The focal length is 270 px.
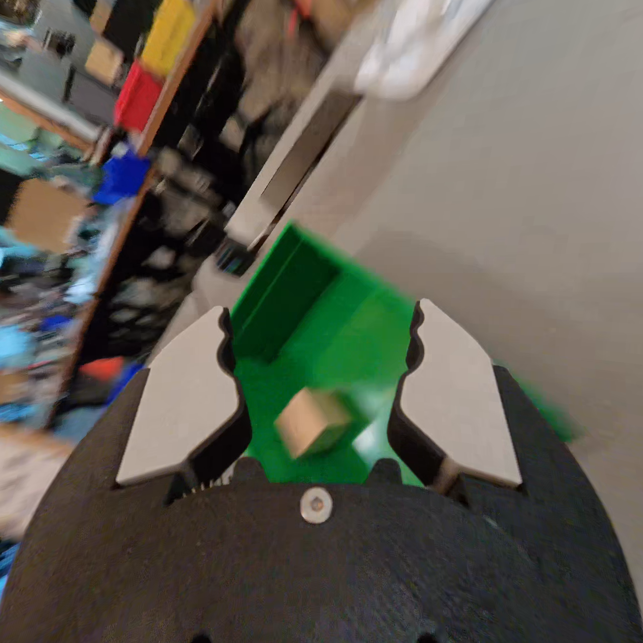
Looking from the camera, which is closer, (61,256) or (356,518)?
(356,518)

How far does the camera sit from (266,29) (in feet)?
9.293

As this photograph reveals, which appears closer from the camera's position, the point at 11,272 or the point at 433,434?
the point at 433,434

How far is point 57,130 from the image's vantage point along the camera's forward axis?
4865 mm

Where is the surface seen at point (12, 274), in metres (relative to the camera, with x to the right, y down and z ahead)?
(-1.647, -0.251, 1.437)

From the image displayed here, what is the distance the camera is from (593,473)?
0.184 m

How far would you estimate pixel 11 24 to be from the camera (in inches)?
157.55

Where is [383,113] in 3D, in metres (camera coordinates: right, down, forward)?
(0.092, -0.309, 0.402)

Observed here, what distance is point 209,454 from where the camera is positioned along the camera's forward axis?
0.212 ft

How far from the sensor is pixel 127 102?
125.0cm

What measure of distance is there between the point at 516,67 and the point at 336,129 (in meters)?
0.263

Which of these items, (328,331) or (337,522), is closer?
(337,522)

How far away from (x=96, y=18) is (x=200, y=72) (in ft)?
13.472

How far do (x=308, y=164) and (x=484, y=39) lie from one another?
282mm

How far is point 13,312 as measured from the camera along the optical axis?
174.8 cm

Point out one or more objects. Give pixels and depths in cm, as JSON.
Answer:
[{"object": "grey table", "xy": [521, 174], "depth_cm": 26.0}, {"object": "pale wooden block", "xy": [313, 426], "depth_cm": 27.8}, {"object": "green bin", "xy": [323, 334], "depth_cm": 36.7}]

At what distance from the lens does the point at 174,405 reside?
0.074 meters

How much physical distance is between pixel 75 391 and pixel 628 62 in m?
3.003
